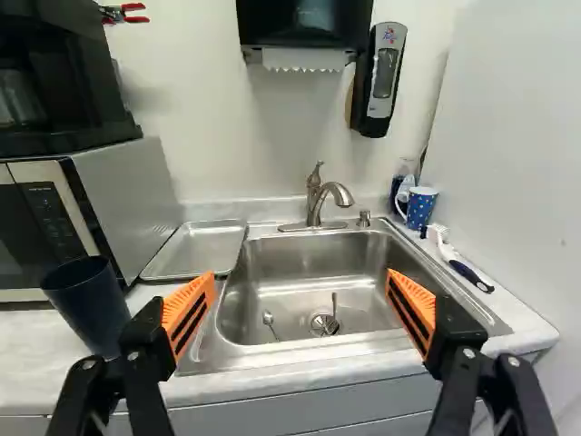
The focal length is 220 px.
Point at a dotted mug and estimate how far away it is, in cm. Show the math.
Pixel: (422, 195)
Edge pixels: (408, 193), (430, 216)
Size in pixels = √((430 − 408)² + (216 − 193)²) = 32 px
Real size ≈ 10.5 cm
Depth = focal length × real size / size in pixels = 220 × 10.5 / 32 = 72.2 cm
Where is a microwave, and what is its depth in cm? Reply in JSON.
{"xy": [105, 202], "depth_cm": 43.7}
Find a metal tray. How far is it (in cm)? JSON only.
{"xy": [201, 247], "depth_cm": 69.7}
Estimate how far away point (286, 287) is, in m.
0.80
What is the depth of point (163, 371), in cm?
11.6
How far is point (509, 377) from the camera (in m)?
0.09
